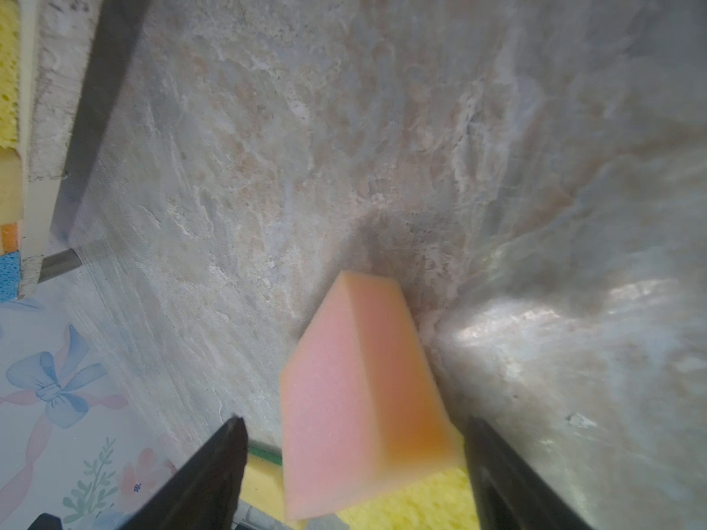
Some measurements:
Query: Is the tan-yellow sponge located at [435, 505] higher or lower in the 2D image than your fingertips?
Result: The tan-yellow sponge located at [435, 505] is lower in the 2D image.
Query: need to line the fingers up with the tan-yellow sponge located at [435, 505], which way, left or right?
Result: The tan-yellow sponge located at [435, 505]? right.
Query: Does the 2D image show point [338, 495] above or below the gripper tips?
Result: In the 2D image, point [338, 495] is below the gripper tips.
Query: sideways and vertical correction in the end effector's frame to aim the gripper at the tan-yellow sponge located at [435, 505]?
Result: Move the gripper 3.8 cm to the right and 6.3 cm down.
